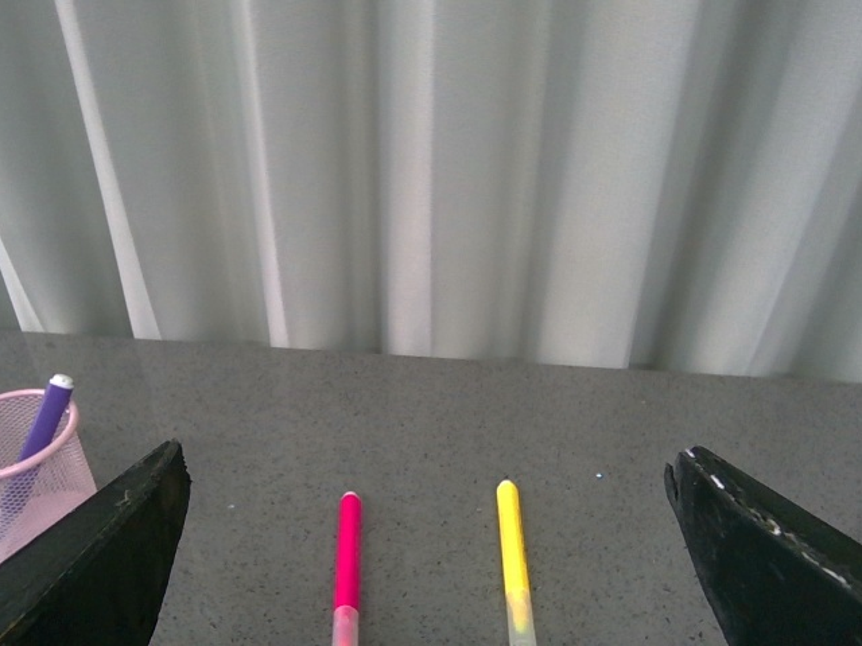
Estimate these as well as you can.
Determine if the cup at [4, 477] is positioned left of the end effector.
Yep.
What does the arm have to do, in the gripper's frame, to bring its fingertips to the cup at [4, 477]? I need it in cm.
22.9 cm to the left; 17.7 cm down; 18.4 cm forward.
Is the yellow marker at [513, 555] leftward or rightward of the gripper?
Right.
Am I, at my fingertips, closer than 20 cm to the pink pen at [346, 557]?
Nope.
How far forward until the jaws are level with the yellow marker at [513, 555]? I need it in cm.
Roughly 18.8 cm.
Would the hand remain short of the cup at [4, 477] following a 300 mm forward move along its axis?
Nope.
